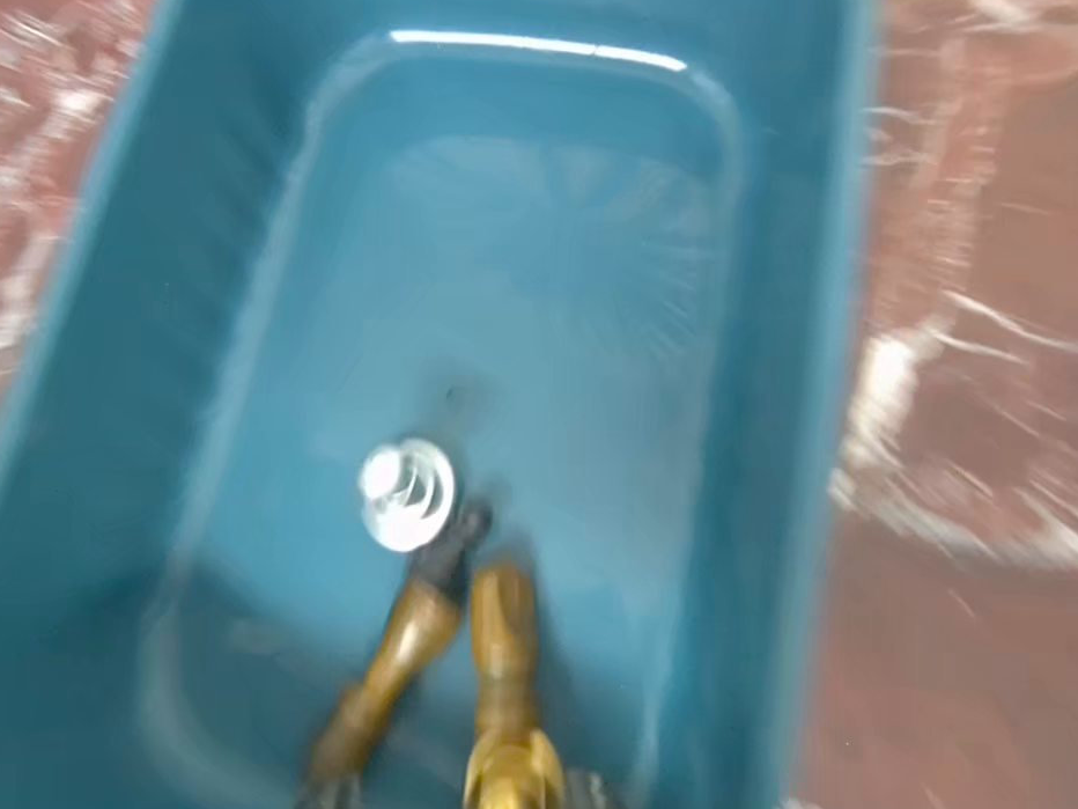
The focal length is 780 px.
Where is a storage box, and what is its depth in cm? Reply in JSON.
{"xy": [131, 362], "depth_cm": 19.6}
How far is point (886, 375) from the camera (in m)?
0.20
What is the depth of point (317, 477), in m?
0.22
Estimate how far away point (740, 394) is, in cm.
19.8
